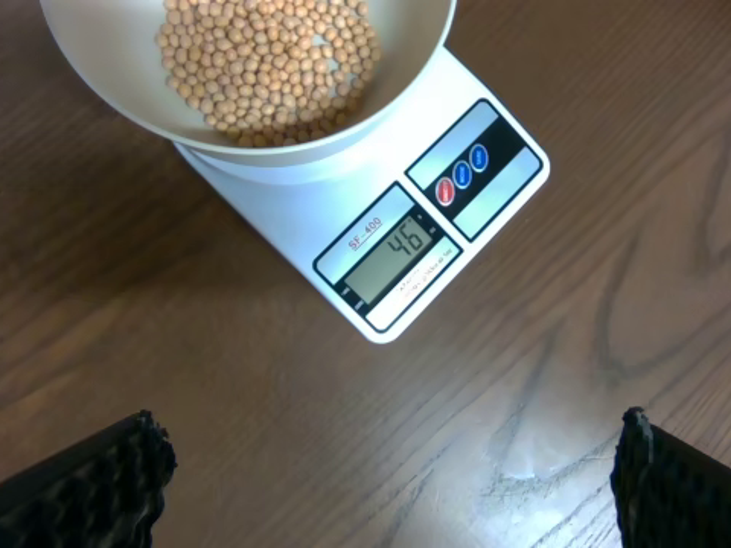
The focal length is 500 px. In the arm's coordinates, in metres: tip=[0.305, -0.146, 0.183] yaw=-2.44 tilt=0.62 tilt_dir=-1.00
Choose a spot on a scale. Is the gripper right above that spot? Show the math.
Scale: at (381, 215)
Where the gripper would land: (362, 386)
Error right in the picture ≈ 0.008 m
Error up in the picture ≈ 0.094 m
Picture right, in the arm's axes = (cos(yaw), sin(yaw)) = (cos(-2.44), sin(-2.44)) = (-0.764, -0.645)
Picture up, in the arm's axes = (-sin(yaw), cos(yaw)) = (0.645, -0.764)
Move = error right * picture right + error up * picture up = 0.008 * (-0.764, -0.645) + 0.094 * (0.645, -0.764) = (0.055, -0.077) m
Target = tip + move = (0.305, -0.146) + (0.055, -0.077) = (0.360, -0.223) m
Length of the move = sqrt(0.055^2 + (-0.077)^2) = 0.095 m
Lined up (within 0.02 m)? 0.095 >= 0.02, so no
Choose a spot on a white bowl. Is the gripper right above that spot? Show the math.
White bowl: at (104, 29)
Where the gripper would land: (362, 386)
Error right in the picture ≈ -0.121 m
Error up in the picture ≈ 0.159 m
Picture right, in the arm's axes = (cos(yaw), sin(yaw)) = (cos(-2.44), sin(-2.44)) = (-0.764, -0.645)
Picture up, in the arm's axes = (-sin(yaw), cos(yaw)) = (0.645, -0.764)
Move = error right * picture right + error up * picture up = -0.121 * (-0.764, -0.645) + 0.159 * (0.645, -0.764) = (0.195, -0.043) m
Target = tip + move = (0.305, -0.146) + (0.195, -0.043) = (0.500, -0.189) m
Length of the move = sqrt(0.195^2 + (-0.043)^2) = 0.200 m
Lined up (within 0.02 m)? 0.200 >= 0.02, so no
